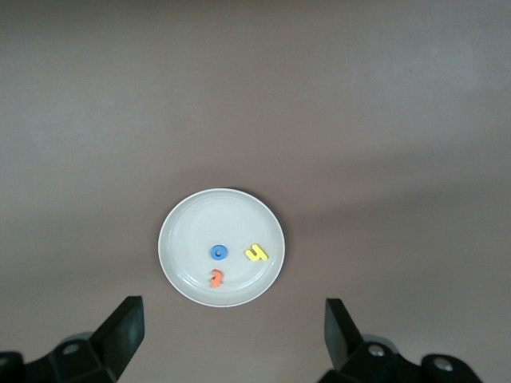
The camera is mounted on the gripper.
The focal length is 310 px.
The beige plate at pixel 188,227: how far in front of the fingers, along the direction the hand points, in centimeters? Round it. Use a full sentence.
Only counting the approach direction, the beige plate at pixel 188,227 is forward of the fingertip plane by 33 cm.
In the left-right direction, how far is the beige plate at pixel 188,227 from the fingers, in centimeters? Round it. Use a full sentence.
The lateral offset of the beige plate at pixel 188,227 from the gripper fingertips is 10 cm left.
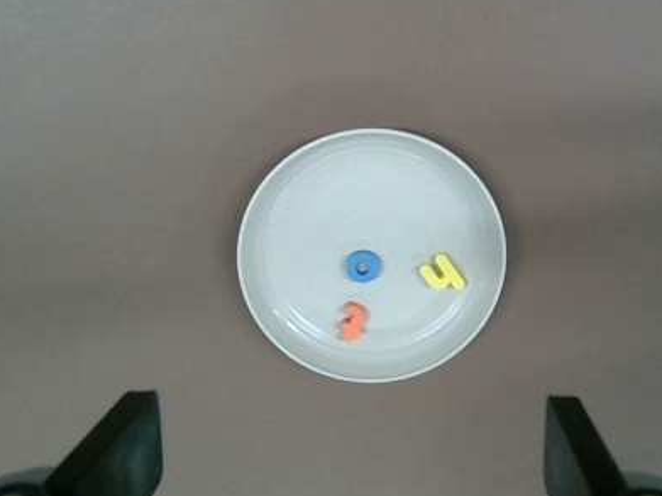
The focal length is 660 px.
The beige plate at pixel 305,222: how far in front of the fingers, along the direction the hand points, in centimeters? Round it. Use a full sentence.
Only counting the approach direction, the beige plate at pixel 305,222 is forward of the fingertip plane by 33 cm.
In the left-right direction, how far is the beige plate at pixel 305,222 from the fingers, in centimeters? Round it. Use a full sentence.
The lateral offset of the beige plate at pixel 305,222 from the gripper fingertips is 6 cm left.
